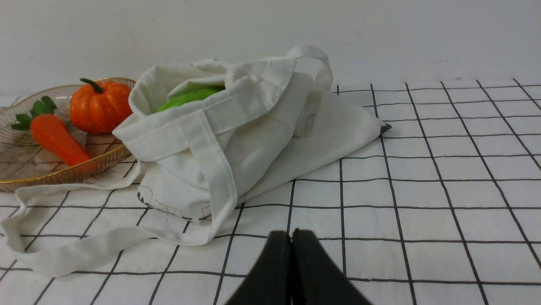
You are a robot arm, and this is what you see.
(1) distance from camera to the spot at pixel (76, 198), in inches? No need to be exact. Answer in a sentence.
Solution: It's roughly 16 in from the lens.
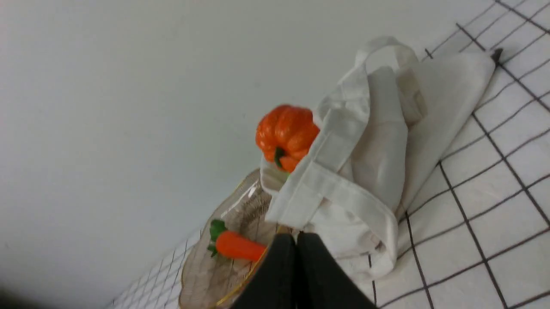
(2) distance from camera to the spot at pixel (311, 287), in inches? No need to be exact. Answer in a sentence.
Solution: It's roughly 3 in from the lens.
